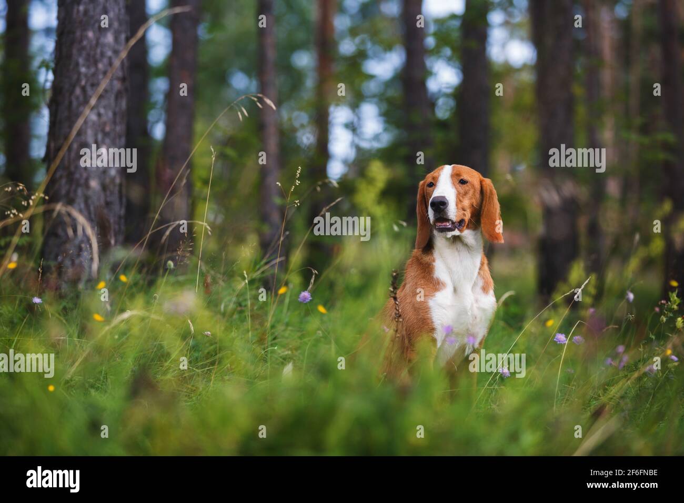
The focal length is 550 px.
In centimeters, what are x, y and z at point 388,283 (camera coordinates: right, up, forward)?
(39, -27, 469)

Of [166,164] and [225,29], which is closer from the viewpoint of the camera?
[166,164]

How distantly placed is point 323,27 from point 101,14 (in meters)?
9.72

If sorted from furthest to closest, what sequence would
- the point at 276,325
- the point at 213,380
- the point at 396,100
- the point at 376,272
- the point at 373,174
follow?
the point at 396,100 > the point at 373,174 > the point at 376,272 > the point at 276,325 > the point at 213,380

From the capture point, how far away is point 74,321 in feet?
11.2

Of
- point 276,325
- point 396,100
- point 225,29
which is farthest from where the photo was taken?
point 396,100

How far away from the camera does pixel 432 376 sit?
2182mm

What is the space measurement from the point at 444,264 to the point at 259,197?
4.67m

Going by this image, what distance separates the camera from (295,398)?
225 centimetres

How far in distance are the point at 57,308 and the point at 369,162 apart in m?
6.41

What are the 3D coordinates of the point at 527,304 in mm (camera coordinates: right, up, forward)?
(2654, -762, 7879)

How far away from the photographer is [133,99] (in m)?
8.27

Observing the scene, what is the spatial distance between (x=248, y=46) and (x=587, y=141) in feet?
45.7

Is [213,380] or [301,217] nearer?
[213,380]

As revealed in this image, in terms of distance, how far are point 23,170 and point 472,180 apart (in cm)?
854

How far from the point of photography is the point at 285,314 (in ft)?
13.3

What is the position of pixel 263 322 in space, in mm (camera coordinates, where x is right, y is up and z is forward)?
(-536, -486, 3766)

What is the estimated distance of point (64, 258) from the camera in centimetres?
393

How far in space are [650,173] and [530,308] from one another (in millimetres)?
10582

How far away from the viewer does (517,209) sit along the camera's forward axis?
10562 mm

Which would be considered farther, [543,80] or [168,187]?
[543,80]

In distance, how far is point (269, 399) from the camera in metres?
2.40

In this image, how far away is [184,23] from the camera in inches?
281
